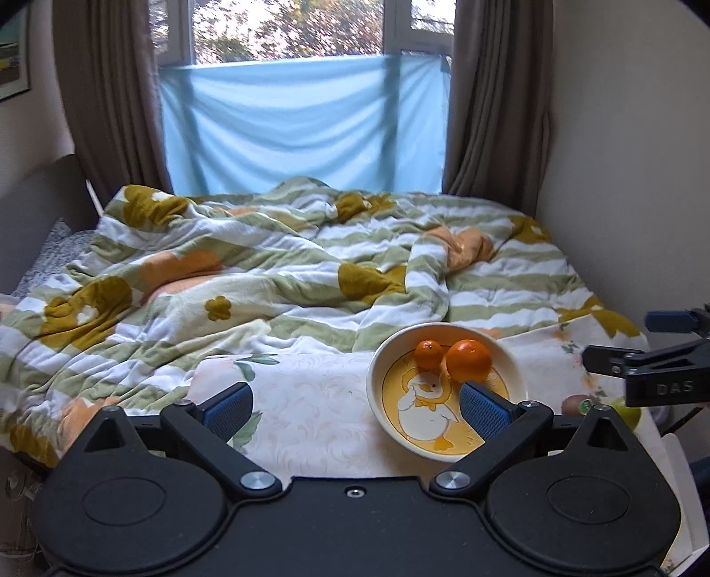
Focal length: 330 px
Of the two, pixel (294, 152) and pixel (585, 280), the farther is pixel (294, 152).
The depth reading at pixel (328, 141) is 132.6 cm.
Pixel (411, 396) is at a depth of 37.6 cm.
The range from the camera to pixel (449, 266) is 86.9 cm.
